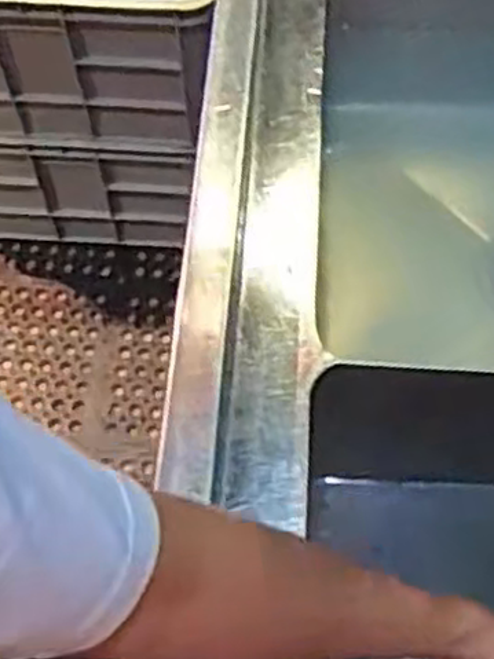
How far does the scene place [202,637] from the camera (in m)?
0.483

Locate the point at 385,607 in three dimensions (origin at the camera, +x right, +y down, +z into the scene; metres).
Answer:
(0.078, 0.154, 0.557)

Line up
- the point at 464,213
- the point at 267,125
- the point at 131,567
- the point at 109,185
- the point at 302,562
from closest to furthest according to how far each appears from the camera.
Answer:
the point at 131,567, the point at 302,562, the point at 267,125, the point at 464,213, the point at 109,185

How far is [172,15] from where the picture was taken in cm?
126.7

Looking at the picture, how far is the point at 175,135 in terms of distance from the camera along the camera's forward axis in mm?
1501

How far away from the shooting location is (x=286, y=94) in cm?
89.4

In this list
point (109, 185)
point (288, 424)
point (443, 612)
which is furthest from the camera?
point (109, 185)

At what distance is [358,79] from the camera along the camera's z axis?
118.1 centimetres

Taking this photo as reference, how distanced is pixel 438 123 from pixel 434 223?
14.2 cm

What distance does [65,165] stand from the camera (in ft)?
5.285

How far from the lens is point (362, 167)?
1140mm

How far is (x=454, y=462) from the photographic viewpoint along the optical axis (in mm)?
959

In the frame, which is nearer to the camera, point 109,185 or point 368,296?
point 368,296

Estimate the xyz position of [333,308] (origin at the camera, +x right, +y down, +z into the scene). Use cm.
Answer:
(10.9, -2.7, 121.2)

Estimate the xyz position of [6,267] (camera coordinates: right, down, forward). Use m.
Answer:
(-0.457, -0.119, 1.834)

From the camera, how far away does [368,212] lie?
115.3 cm

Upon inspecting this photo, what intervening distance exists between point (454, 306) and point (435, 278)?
4.2cm

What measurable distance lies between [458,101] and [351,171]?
0.175 meters

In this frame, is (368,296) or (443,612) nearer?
(443,612)

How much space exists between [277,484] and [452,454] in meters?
0.295

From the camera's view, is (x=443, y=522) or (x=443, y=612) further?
(x=443, y=522)

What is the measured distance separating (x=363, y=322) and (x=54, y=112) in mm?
629

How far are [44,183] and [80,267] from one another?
0.751ft
